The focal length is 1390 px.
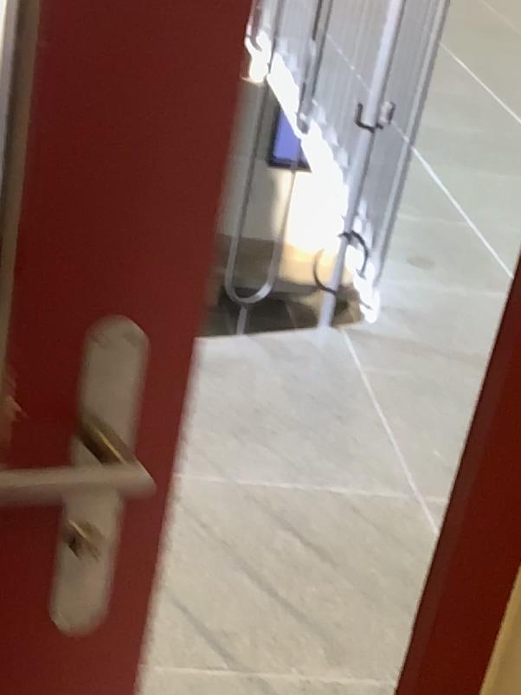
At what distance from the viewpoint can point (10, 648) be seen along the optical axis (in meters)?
0.93

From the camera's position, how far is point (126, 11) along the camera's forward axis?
76 centimetres

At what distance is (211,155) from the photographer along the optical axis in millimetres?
802

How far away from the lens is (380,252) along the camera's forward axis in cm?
389

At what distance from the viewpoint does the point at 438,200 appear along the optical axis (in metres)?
4.93

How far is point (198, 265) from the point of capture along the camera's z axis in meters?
0.84

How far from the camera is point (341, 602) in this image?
2567mm

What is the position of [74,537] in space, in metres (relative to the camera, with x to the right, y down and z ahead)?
(-0.12, 0.12, 0.88)

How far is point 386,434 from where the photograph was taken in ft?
10.7

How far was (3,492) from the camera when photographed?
2.89 ft

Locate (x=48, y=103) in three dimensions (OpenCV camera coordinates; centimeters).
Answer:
(-11, -13, 74)
